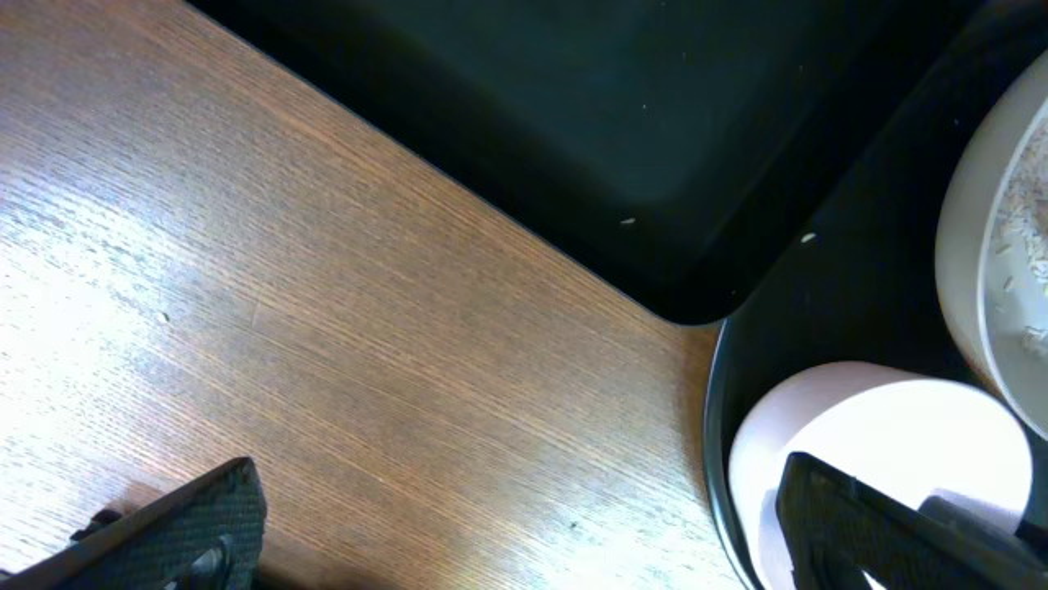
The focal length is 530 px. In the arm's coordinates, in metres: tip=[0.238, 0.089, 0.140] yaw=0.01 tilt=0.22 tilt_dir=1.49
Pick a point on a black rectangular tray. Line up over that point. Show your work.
Black rectangular tray: at (657, 123)
Going straight down, the gripper lands at: (518, 292)
Error right in the picture ≈ 0.058 m
Error up in the picture ≈ 0.074 m
Picture right, in the arm's axes = (cos(yaw), sin(yaw)) = (cos(0.01), sin(0.01)) = (1.000, 0.010)
Picture up, in the arm's axes = (-sin(yaw), cos(yaw)) = (-0.010, 1.000)
Move = error right × picture right + error up × picture up = 0.058 × (1.000, 0.010) + 0.074 × (-0.010, 1.000) = (0.057, 0.075) m
Goal = tip + move = (0.238, 0.089) + (0.057, 0.075) = (0.295, 0.164) m
Length of the move = √(0.057² + 0.075²) = 0.094 m
Lined up before the move (within 0.02 m)? 0.094 ≥ 0.02, so no
